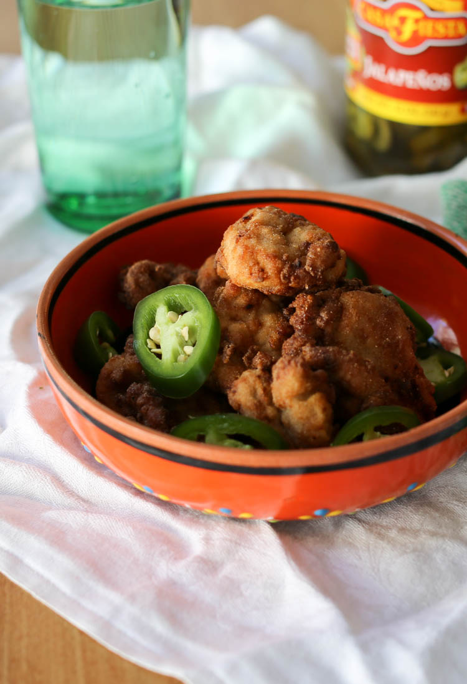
Need to know how long the glass base seen at (103,207) is before moving on. Answer in a sentence. My estimate is 6.0 cm.
